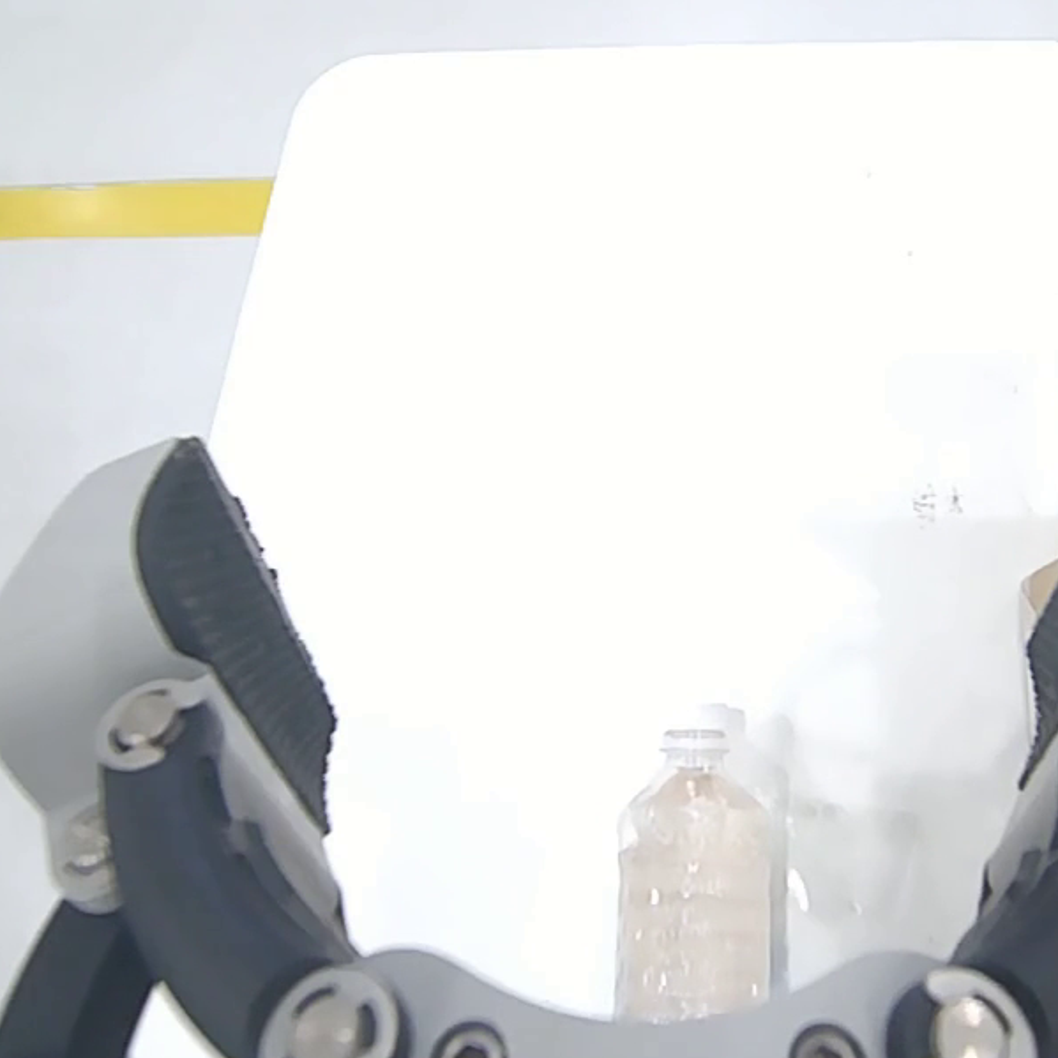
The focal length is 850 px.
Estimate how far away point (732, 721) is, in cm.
40.6
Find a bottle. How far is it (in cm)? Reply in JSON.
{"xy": [700, 876], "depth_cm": 36.0}
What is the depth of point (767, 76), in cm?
50.0
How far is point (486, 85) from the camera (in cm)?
52.6
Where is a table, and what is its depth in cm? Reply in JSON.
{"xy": [617, 271], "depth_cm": 48.0}
